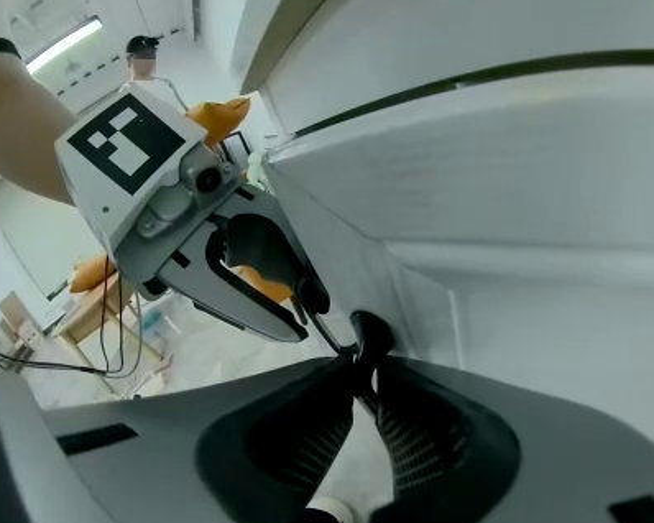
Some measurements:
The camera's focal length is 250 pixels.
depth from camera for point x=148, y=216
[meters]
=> About 0.147 m
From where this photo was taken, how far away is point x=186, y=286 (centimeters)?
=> About 15.6 cm
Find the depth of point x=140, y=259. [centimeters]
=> About 14.9 cm
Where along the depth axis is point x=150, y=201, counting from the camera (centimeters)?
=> About 14.6 cm
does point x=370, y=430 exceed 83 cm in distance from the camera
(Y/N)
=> N
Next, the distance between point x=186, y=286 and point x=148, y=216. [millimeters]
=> About 52 mm
